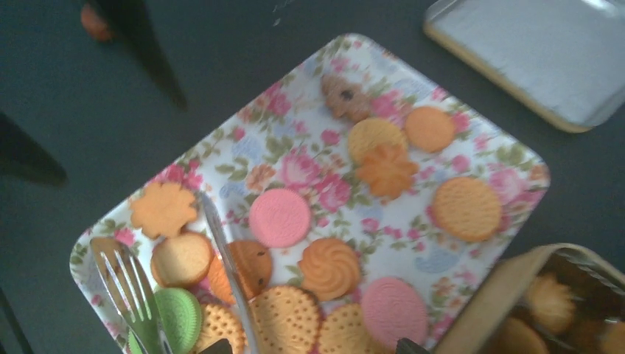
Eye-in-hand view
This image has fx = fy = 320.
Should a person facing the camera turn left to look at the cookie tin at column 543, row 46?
Yes

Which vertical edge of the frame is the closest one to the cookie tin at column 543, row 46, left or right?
Right

